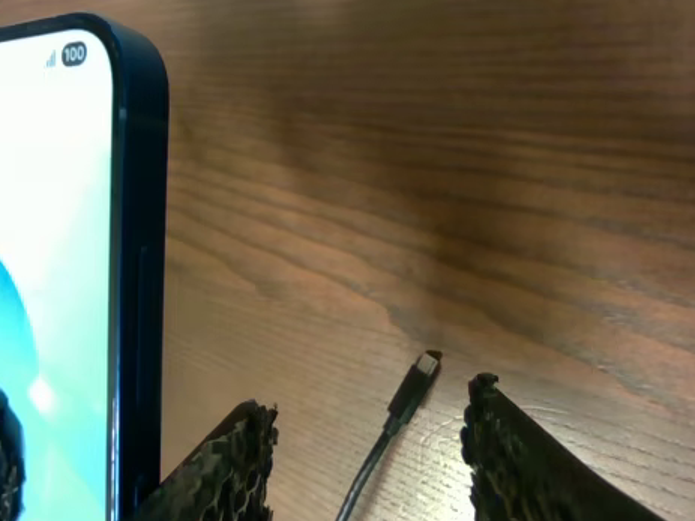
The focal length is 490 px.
Query: Let me know the depth of the surface at (251, 332). Measure in m. Just the number.
Result: 0.263
Query: What's the distance from my viewpoint to the surface at (499, 280) (m)? Just the number.
Result: 0.192
Query: Give the 3D distance separating the surface at (251, 332) and the surface at (691, 56). Measure in m. Just the number.
Result: 0.223
Query: In this image, which is closer: the surface at (120, 263) or the surface at (691, 56)?
Result: surface at (120, 263)
Query: Is the surface at (461, 398) or the surface at (332, 433) the nearer one?
Result: surface at (461, 398)
Query: From the camera, how far is the surface at (461, 316) (m)? Just the number.
Result: 0.200
